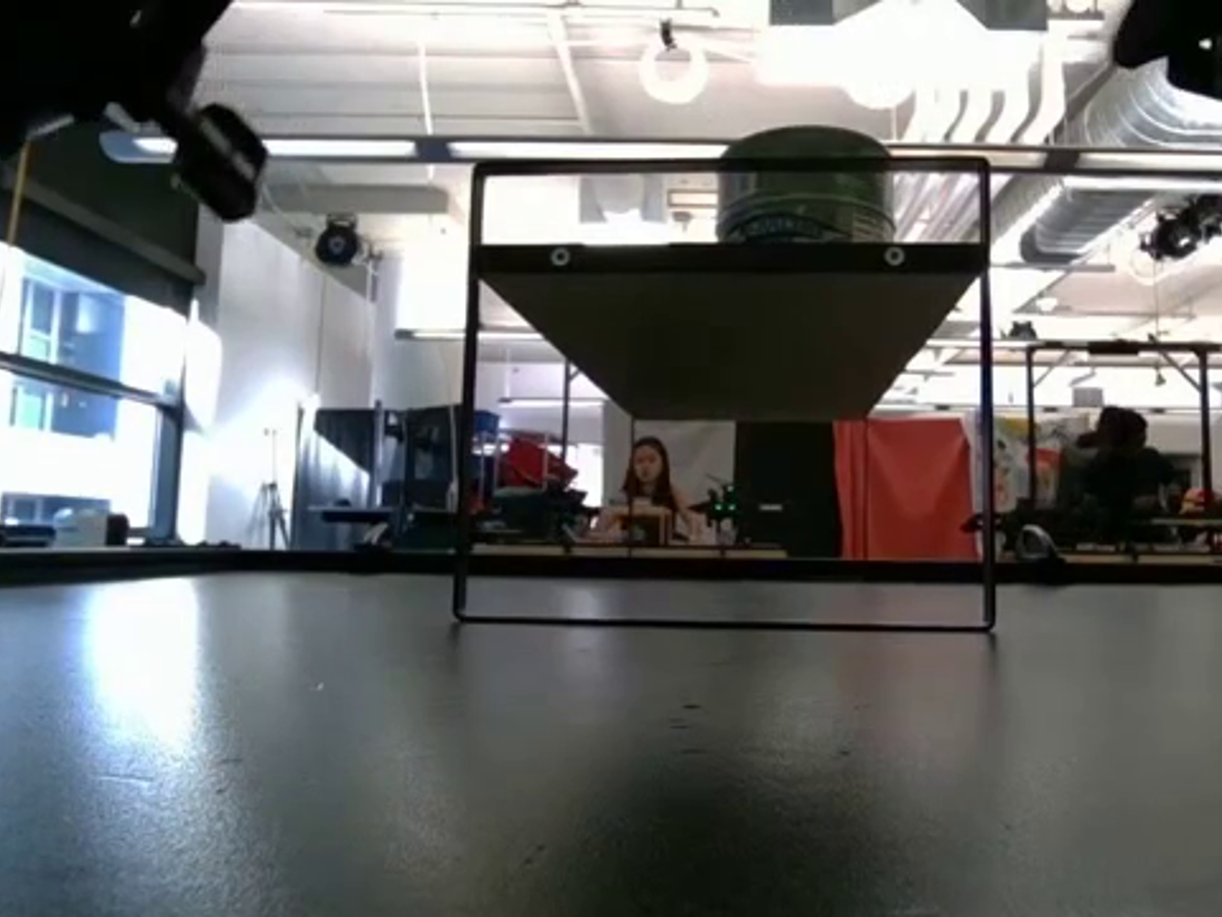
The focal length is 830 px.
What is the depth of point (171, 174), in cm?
37.8
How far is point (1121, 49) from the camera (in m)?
0.31
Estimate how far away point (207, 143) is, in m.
0.40
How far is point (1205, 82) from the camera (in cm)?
39.1
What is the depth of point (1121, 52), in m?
0.31
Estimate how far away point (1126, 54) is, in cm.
31.1
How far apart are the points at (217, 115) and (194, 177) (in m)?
0.06
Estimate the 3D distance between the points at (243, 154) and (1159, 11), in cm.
42.4
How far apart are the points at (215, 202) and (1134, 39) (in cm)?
40.1
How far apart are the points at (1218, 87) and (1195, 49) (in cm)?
2.6
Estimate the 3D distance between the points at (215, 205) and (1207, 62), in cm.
47.8
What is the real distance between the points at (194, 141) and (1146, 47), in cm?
41.5
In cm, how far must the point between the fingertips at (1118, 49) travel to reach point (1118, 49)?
0.3
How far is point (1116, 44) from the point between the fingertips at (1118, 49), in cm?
0.4
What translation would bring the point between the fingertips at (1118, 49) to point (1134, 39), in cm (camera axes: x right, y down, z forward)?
0.3, -0.1, -0.6
